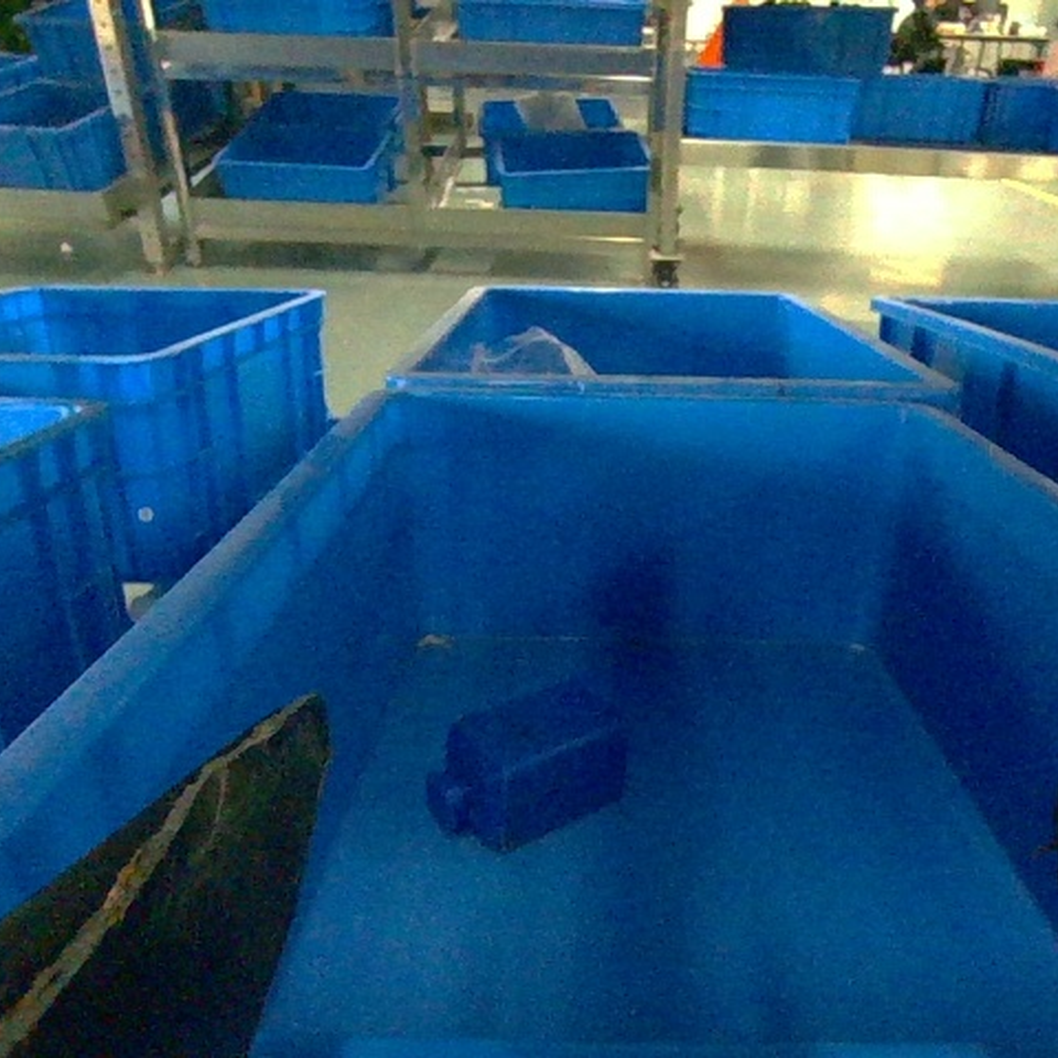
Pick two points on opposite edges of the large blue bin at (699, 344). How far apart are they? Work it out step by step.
Real size ≈ 34.3 cm
Edges: (425, 335), (899, 351)
Size in the image = √((899 − 425)² + (351 − 335)²) = 474 px
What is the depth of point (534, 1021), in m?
0.315
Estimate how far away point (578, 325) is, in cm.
95.0
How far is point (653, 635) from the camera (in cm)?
55.2
